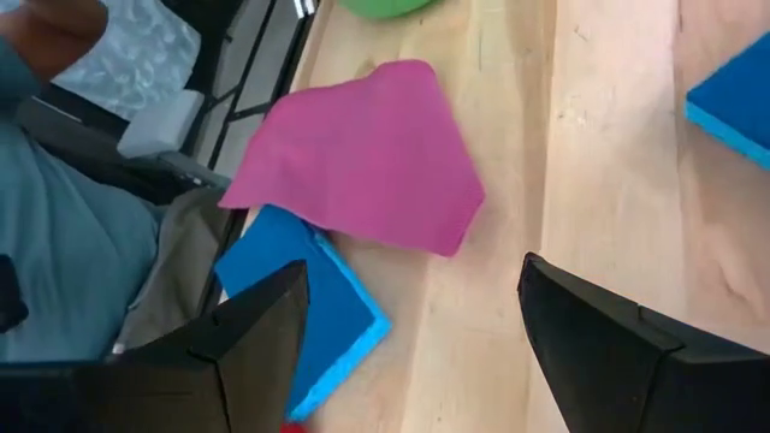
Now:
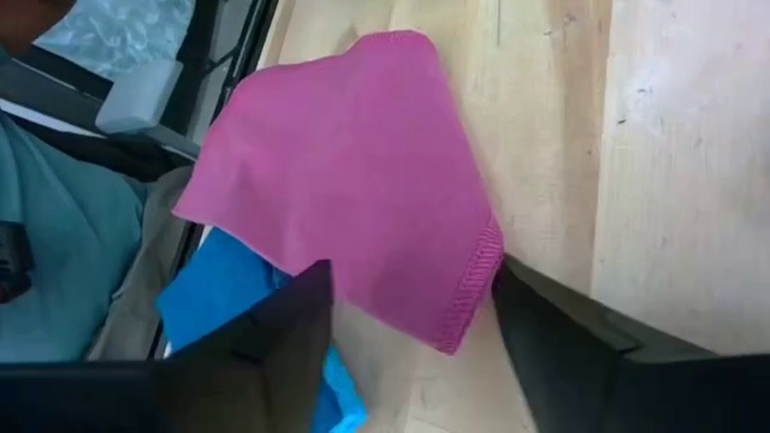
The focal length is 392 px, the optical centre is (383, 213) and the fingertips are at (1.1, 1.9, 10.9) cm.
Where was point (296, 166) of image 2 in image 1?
[331, 159]
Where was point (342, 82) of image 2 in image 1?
[365, 97]
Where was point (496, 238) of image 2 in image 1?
[478, 192]
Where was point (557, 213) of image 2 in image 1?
[520, 177]
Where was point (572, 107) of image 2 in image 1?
[529, 109]
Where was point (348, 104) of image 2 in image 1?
[371, 112]
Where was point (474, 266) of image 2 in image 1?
[464, 202]
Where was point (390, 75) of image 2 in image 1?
[402, 90]
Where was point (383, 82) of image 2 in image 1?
[397, 95]
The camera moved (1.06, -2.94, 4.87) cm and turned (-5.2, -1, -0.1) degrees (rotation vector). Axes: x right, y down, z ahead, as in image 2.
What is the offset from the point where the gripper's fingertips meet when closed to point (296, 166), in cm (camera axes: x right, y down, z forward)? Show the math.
Match in image 1: (331, 159)
Lens distortion: small
With the camera's turn undone = (331, 159) rotated by (5.2, 1, 0.1) degrees = (337, 122)
Shift in y = 122 − 166 = -44 px
Pixels from centre = 122 − 213 = -91 px
Depth = (focal length × move down − pixels from centre × move ahead) / shift = (392 × (-2.94) − (-91) × 4.87) / (-44) = (-1152.48 − (-443.17)) / (-44) = -709.31 / (-44) = 16.1 cm
Right of the camera = (x − centre x) × depth / focal length = (296 − 383) × 16.1 / 392 = -3.6 cm
Down from the camera = (y − centre y) × depth / focal length = (166 − 213) × 16.1 / 392 = -1.9 cm
From the fingertips = (right, down, depth) − fingertips = (-3.6, -1.9, 16.1) − (1.1, 1.9, 10.9) = (-4.7, -3.8, 5.2) cm
If I closed now, would that point be between the fingertips? no
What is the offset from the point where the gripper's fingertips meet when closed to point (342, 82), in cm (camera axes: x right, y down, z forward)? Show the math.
Match in image 1: (365, 97)
Lens distortion: small
With the camera's turn undone = (365, 97) rotated by (5.2, 1, 0.1) degrees = (372, 57)
Shift in x = 372 − 342 = 30 px
Pixels from centre = 372 − 383 = -11 px
Depth = (focal length × move right − pixels from centre × move ahead) / shift = (392 × 1.06 − (-11) × 4.87) / 30 = (415.52 − (-53.57)) / 30 = 469.09 / 30 = 15.6 cm
Right of the camera = (x − centre x) × depth / focal length = (342 − 383) × 15.6 / 392 = -1.6 cm
Down from the camera = (y − centre y) × depth / focal length = (82 − 213) × 15.6 / 392 = -5.2 cm
From the fingertips = (right, down, depth) − fingertips = (-1.6, -5.2, 15.6) − (1.1, 1.9, 10.9) = (-2.7, -7.1, 4.7) cm
If I closed now, would that point be between the fingertips? no
